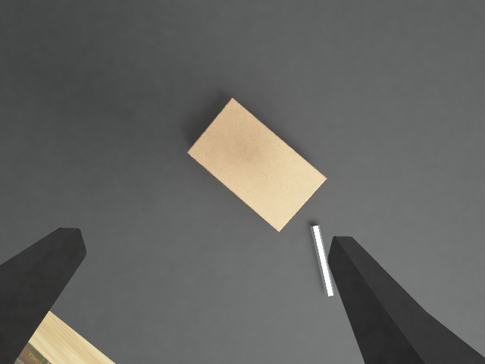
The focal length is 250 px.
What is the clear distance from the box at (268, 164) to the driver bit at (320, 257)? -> approx. 1.9 centimetres
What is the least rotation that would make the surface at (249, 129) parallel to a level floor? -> approx. 0 deg
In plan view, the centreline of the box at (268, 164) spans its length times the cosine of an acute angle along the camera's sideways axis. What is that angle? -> approx. 41 deg
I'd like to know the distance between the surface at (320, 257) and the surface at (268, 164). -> approx. 8.1 centimetres
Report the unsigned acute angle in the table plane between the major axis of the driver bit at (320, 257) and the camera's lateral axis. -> approx. 77 deg
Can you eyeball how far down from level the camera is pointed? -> approx. 85 deg
